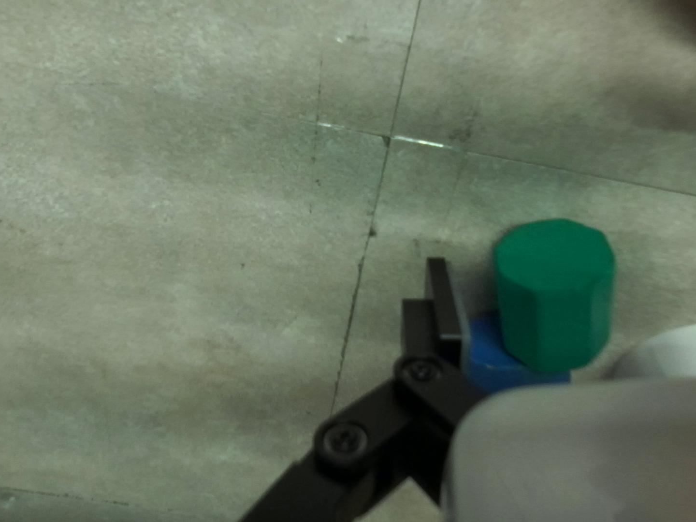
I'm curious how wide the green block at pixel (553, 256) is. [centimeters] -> Around 3.7 cm across.
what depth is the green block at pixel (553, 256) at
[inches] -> About 6.7 in.
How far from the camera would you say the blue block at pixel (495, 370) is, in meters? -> Estimated at 0.196 m.
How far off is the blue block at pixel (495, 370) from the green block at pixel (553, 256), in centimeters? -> It comes to 5.1 cm.
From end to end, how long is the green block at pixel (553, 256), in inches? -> Maybe 2.1 in.
